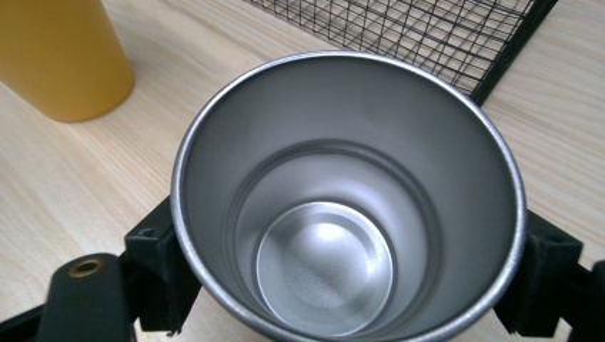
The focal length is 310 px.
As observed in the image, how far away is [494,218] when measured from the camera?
2.82 inches

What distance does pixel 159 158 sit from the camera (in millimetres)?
175

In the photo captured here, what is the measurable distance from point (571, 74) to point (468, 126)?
0.204 metres

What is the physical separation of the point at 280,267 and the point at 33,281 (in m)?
0.115

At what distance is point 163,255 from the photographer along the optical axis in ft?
0.217

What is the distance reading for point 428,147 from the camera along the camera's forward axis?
91 millimetres

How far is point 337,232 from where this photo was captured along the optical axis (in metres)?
0.126

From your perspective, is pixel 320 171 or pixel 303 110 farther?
pixel 320 171

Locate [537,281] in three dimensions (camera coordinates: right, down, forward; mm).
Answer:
(49, 23, 64)

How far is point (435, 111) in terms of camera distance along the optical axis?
0.276ft

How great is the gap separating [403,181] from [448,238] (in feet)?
0.081

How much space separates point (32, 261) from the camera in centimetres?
14.3

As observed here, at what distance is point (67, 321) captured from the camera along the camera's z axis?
48 millimetres

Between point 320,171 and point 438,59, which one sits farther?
point 438,59

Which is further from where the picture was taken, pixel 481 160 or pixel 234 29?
pixel 234 29

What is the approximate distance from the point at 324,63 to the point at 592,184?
0.571 feet

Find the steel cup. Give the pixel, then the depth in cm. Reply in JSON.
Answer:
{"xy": [324, 262], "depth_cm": 11.8}

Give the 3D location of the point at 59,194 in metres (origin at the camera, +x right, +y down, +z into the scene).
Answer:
(-0.128, 0.012, 0.162)
